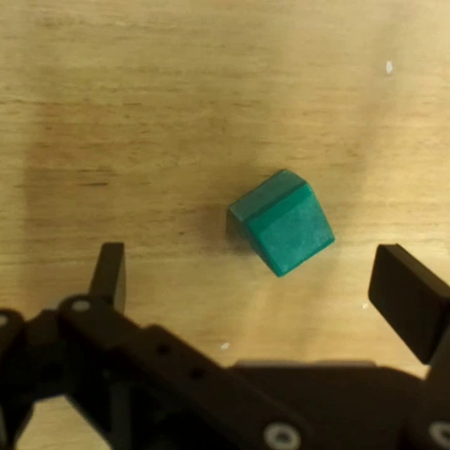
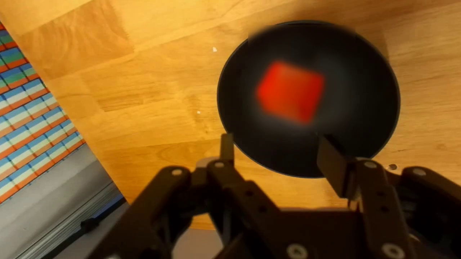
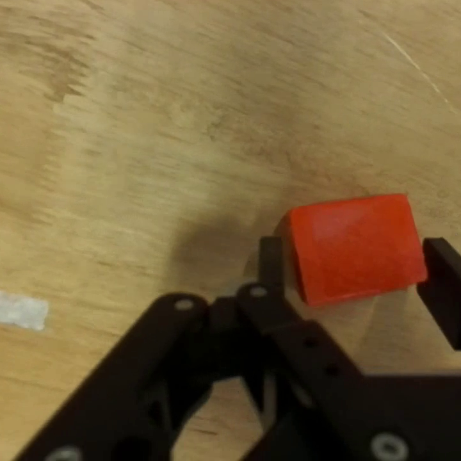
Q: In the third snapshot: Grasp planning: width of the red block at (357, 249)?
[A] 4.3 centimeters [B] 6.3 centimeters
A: A
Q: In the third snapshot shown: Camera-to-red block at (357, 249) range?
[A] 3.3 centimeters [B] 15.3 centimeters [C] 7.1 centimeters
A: B
